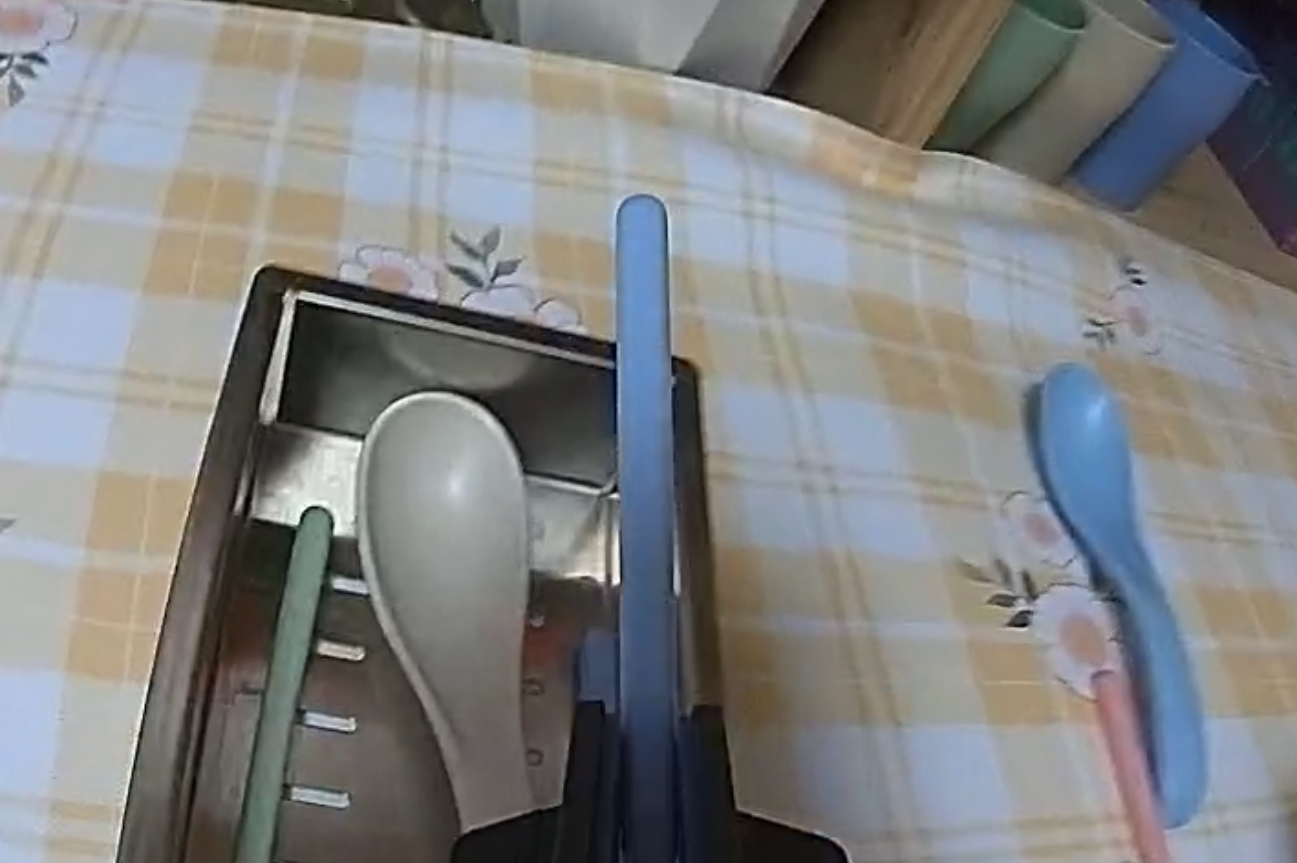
To swap the places of the white spoon near (441, 487) and the blue spoon near (1071, 412), which way in the image must the blue spoon near (1071, 412) move, left or right? -> Left.
If you stood opposite the camera facing the lens, which side is the blue spoon near (1071, 412) on, left or right? -> Left.
